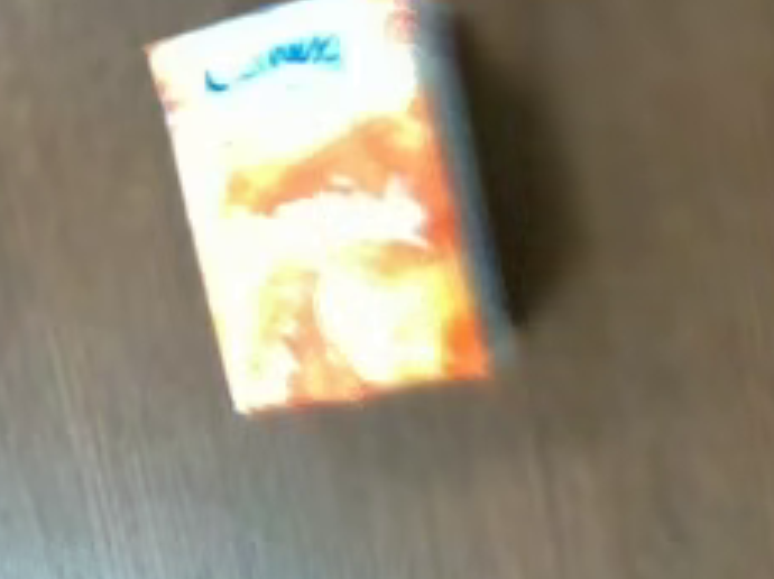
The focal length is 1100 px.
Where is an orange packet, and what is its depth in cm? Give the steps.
Location: (307, 85)
Opposite edges: (288, 4), (382, 390)
Apparent size = sqrt((382 - 288)^2 + (390 - 4)^2) = 397 px
True size ≈ 7.2 cm
Distance from the camera = focal length * true size / apparent size = 1100 * 7.2 / 397 = 19.9 cm
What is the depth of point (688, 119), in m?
0.21
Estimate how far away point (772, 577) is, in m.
0.22
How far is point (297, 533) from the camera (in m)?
0.24
